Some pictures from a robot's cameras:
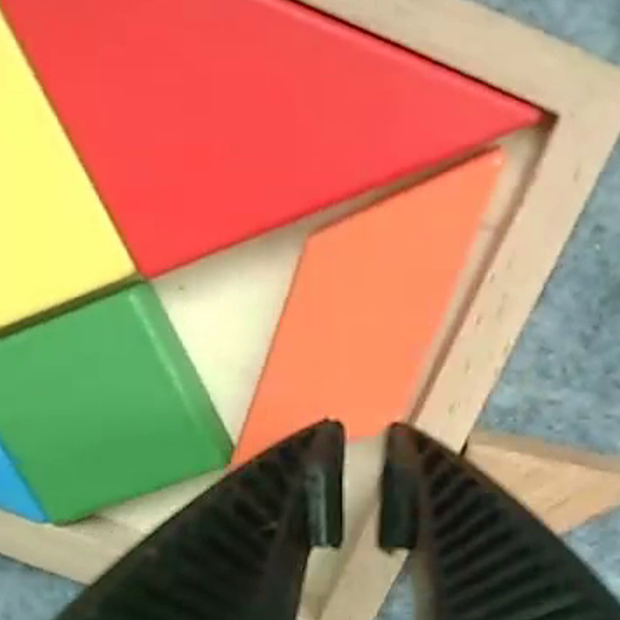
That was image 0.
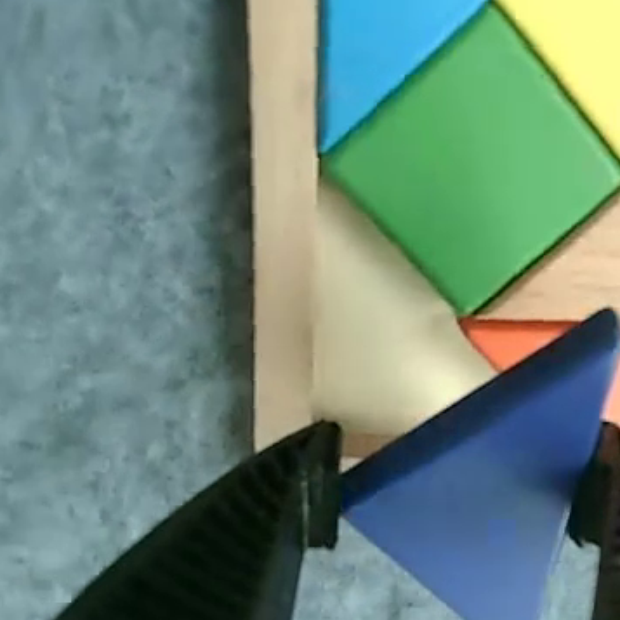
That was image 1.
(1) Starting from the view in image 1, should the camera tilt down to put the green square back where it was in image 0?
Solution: No.
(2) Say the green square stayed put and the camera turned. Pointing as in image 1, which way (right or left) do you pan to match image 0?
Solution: Right.
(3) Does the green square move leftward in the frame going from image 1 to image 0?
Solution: Yes.
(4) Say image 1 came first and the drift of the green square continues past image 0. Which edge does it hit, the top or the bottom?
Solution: The bottom.
